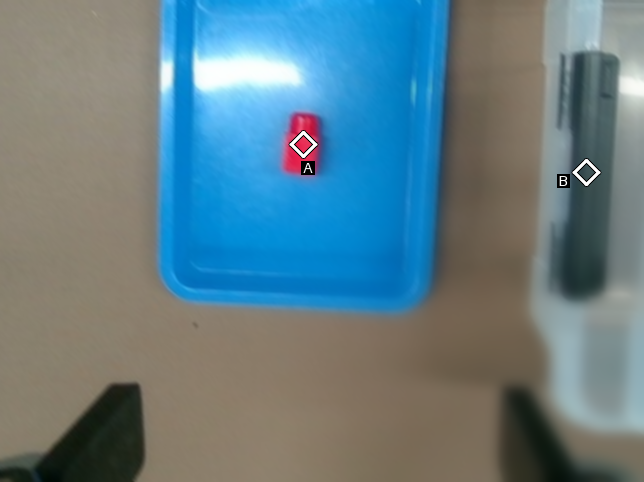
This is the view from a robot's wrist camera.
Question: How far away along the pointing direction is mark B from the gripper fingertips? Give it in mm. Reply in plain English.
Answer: Along the gripper's pointing direction, mark B lies ahead of the fingertips by 268 millimeters.

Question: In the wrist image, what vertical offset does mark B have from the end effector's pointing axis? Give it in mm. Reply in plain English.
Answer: The TCP, moving up or down in the tool frame to center on mark B, needs to go 53 millimeters up.

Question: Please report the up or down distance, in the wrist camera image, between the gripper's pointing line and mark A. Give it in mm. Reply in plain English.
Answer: The gripper's vertical error to mark A, expressed in its own frame, is 72 millimeters up.

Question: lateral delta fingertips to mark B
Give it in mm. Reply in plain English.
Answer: Centering the tool tip on mark B calls for a sideways translation of 170 millimeters to the right.

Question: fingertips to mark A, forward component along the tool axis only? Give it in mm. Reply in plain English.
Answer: The along-axis distance from the fingertips to mark A works out to 405 millimeters.

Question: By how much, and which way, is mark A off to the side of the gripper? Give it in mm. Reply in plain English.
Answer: Lining my fingers up with mark A takes a sideways move of 42 millimeters to the left.

